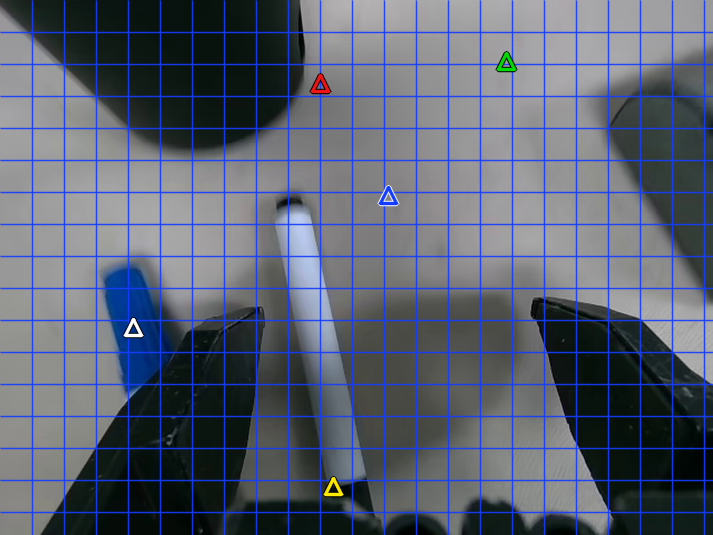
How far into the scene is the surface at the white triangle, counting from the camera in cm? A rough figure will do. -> 11
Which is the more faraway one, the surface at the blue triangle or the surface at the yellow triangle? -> surface at the blue triangle
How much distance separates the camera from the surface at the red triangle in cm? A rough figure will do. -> 13
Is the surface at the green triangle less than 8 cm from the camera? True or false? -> false
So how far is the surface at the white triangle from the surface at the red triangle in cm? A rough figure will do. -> 9
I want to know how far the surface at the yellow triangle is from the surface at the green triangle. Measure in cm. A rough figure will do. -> 13
